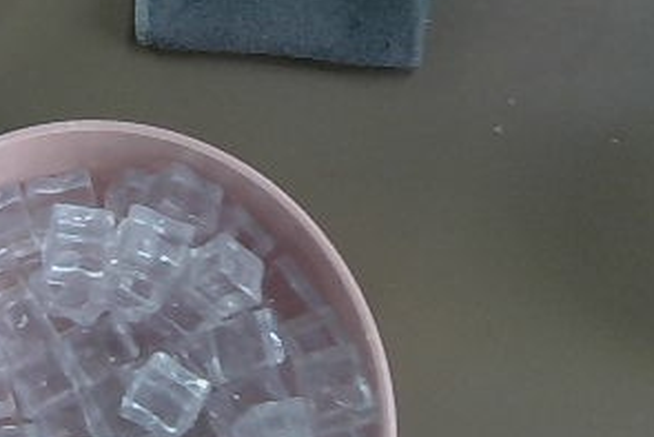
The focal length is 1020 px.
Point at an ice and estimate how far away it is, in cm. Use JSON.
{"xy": [165, 398], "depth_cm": 36.7}
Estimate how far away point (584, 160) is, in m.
0.419
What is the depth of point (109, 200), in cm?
37.0
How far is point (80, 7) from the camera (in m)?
0.454
